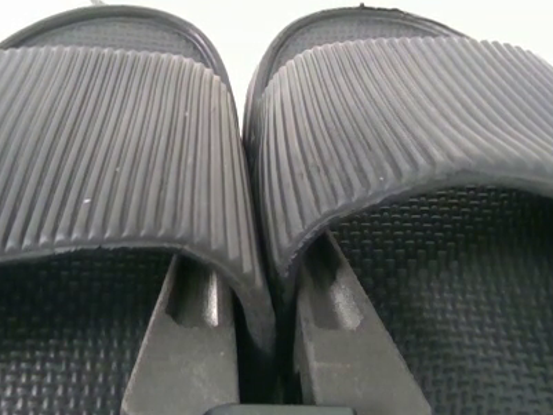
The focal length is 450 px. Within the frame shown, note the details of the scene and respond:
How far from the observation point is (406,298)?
0.367 feet

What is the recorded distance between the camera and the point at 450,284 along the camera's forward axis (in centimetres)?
11.8

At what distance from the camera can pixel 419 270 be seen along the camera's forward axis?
118 mm

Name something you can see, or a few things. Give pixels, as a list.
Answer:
- ribbed straps [221,145]

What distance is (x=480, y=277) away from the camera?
0.395 ft
